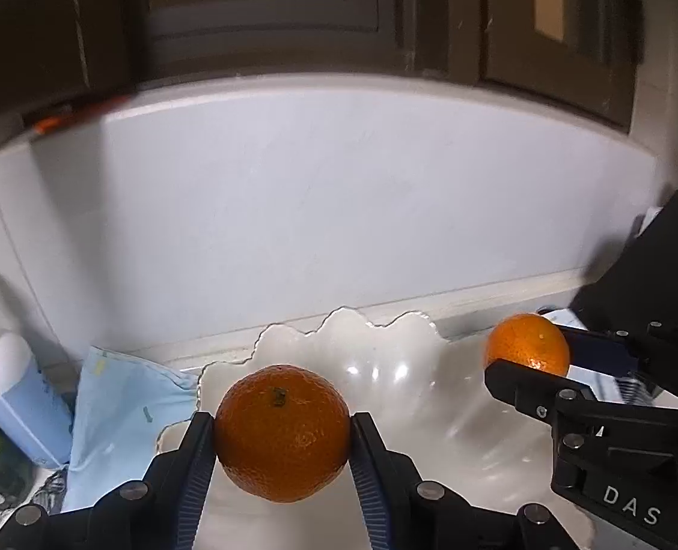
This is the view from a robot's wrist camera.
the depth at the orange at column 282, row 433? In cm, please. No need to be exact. Around 10 cm
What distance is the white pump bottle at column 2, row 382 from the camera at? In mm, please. Around 158 mm
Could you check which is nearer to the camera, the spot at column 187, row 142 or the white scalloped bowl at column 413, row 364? The spot at column 187, row 142
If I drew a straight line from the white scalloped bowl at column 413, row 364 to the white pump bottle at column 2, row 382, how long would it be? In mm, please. Around 315 mm
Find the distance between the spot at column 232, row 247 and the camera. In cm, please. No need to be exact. Around 25 cm
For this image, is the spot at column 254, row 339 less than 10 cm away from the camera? No
